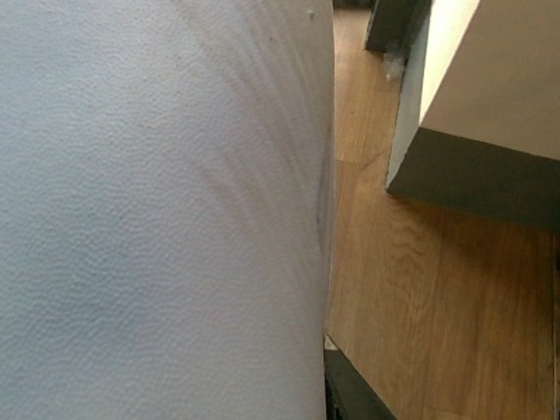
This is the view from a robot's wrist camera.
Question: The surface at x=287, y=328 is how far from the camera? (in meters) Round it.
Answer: 0.07 meters or so.

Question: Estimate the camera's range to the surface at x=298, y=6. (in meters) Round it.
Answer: About 0.08 meters from the camera.

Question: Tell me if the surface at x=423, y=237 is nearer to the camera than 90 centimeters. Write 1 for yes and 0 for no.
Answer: 1

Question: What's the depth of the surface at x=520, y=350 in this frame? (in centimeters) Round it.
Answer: The surface at x=520, y=350 sits about 62 centimeters away.

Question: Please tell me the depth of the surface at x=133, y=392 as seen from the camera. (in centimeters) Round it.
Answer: Estimated at 6 centimeters.

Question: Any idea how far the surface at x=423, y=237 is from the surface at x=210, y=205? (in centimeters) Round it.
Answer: Best guess: 65 centimeters.

